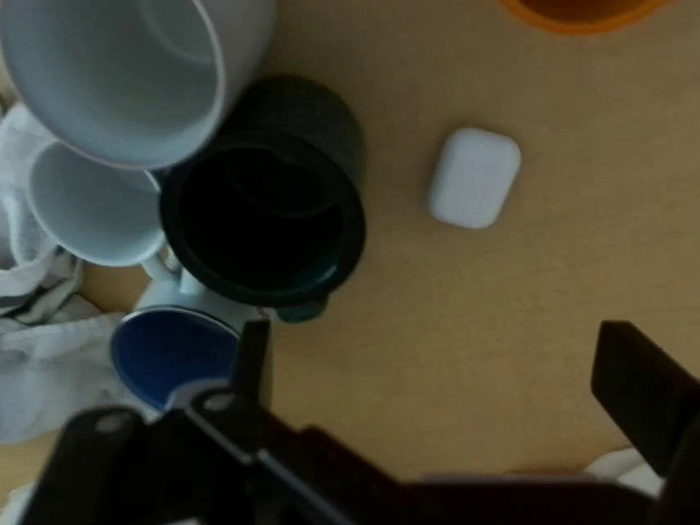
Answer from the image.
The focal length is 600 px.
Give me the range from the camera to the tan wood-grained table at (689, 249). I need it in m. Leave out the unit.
0.382
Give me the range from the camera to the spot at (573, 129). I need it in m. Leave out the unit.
0.345
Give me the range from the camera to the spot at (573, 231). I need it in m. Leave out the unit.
0.381
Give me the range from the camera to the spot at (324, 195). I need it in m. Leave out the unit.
0.368
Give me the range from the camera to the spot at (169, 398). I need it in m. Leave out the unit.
0.381
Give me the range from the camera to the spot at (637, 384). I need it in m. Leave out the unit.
0.142
